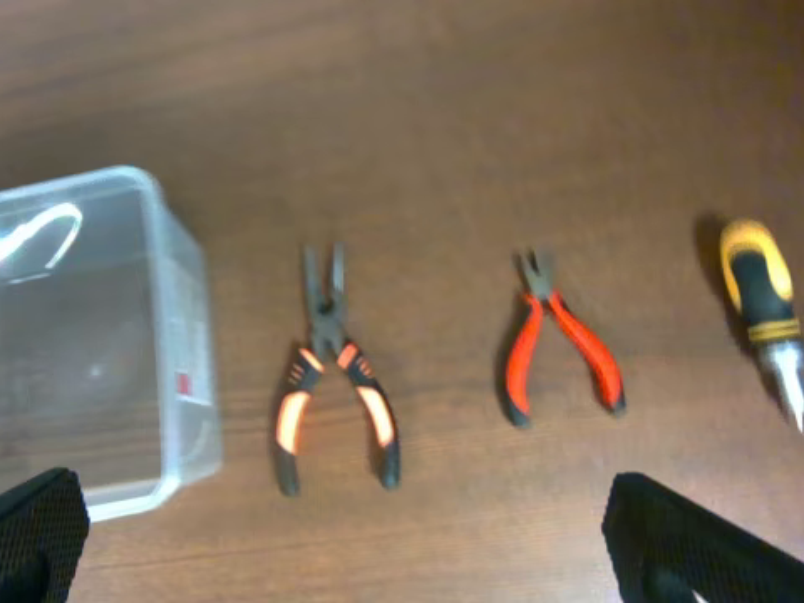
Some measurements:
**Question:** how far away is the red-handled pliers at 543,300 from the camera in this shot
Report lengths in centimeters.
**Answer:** 34.8cm

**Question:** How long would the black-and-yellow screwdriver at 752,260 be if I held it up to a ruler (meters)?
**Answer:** 0.119m

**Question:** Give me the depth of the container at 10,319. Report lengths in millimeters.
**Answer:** 402mm

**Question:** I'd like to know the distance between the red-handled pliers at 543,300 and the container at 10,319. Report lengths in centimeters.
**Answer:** 38.0cm

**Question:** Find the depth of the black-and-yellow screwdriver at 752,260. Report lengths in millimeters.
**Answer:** 316mm

